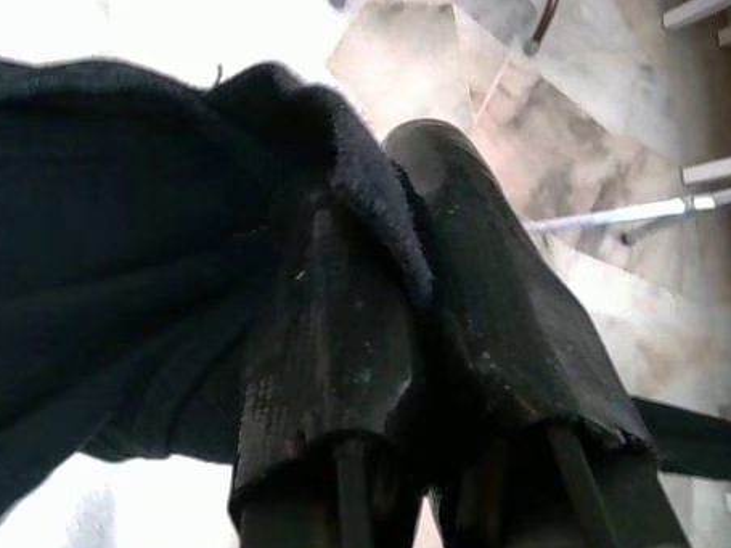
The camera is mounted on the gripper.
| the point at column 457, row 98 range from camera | 118.5 cm |
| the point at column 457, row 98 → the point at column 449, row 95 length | 1.9 cm |
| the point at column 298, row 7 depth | 102.2 cm |
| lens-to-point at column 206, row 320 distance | 9.7 cm |
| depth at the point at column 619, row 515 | 7.4 cm |
